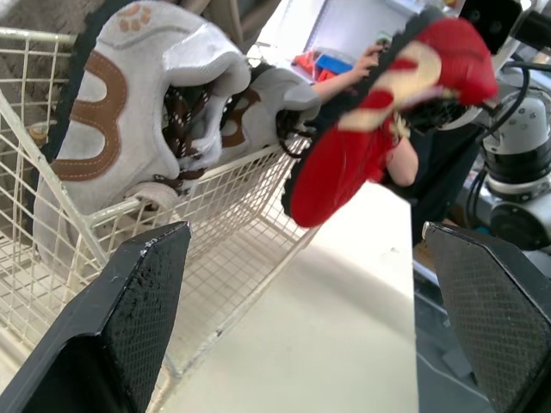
**Question:** For the point at (511, 186) and the point at (65, 68), whose distance to the camera is larger?
**Answer:** point at (511, 186)

**Question:** What depth does the camera see the point at (133, 133) at, in meters? Digits only.
**Answer:** 0.15

**Question:** Find the distance between the point at (502, 40) and the camera. (in meters) Digits only.
**Answer:** 0.24

**Question:** Depth check: which is nearer the camera, the point at (366, 302) or the point at (284, 295)?
**Answer:** point at (284, 295)

**Question:** What's the camera depth reading for the point at (250, 95), in meters? Digits only.
**Answer:** 0.26

**Question:** What is the true 3D distance from the point at (133, 133) to the point at (502, 40), in meters? Digits only.
**Answer:** 0.26

